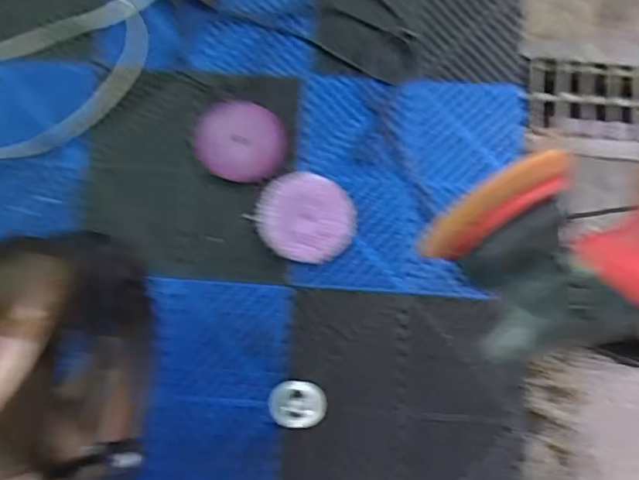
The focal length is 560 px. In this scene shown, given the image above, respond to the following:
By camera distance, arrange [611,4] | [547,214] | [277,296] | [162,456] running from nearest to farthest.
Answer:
1. [547,214]
2. [162,456]
3. [277,296]
4. [611,4]

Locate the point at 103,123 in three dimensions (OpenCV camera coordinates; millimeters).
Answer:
(-401, -216, 1040)

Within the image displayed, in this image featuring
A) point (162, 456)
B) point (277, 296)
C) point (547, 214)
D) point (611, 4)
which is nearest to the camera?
point (547, 214)

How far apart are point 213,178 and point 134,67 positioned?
255mm

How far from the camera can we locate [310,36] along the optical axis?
1.050 m

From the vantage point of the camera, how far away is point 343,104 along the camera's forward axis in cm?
103.8

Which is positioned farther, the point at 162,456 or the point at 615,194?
the point at 615,194

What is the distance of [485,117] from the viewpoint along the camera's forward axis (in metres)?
1.036

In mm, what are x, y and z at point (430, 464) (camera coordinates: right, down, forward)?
(178, 361, 901)

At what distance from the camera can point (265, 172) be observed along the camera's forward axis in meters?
1.005

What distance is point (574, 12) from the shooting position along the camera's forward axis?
1.072 m

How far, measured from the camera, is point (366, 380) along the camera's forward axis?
935 mm

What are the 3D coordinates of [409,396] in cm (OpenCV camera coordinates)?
(15.0, 26.0, 93.1)

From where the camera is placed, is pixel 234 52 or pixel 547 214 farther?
pixel 234 52

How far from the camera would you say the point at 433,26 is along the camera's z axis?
1.056 metres

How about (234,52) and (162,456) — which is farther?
(234,52)

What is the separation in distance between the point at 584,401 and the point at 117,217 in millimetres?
869

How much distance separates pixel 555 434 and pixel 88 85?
1.025 metres

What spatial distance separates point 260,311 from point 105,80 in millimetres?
512

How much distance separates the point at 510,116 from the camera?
1035 millimetres

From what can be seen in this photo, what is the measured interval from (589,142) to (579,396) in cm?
45.4

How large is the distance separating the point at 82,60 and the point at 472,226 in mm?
883

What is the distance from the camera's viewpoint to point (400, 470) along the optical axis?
893mm
